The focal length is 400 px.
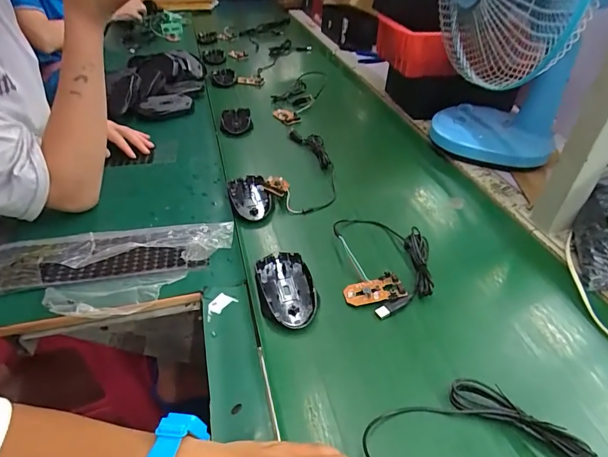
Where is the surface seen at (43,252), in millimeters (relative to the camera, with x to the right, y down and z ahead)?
(-326, 30, 496)

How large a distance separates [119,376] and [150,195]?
0.42m

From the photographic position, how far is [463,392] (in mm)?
359

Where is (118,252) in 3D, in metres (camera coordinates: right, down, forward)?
(-0.231, 0.030, 0.491)

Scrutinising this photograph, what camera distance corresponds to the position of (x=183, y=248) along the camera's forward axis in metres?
0.50

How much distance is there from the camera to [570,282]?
0.48 meters

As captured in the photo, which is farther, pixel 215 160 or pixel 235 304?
pixel 215 160

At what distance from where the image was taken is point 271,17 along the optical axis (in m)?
1.75

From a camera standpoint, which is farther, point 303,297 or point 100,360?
point 100,360

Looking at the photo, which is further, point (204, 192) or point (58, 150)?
point (204, 192)

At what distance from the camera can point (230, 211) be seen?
57.4 centimetres

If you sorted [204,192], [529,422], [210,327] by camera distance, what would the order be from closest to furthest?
[529,422] < [210,327] < [204,192]

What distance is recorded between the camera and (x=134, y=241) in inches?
19.91

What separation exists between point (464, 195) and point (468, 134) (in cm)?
13.8

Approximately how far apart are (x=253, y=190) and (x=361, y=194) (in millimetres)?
202

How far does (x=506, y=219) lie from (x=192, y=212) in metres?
0.47

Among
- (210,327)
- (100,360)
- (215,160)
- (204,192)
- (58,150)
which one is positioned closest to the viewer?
(210,327)

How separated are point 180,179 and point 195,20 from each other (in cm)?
133.4

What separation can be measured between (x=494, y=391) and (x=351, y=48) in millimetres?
1251

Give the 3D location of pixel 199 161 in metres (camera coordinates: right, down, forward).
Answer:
(-0.182, -0.117, 0.689)

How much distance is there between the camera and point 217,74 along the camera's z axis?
1.06 m

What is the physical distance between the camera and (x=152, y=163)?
68.9 centimetres

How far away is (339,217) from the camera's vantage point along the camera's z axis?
0.58m
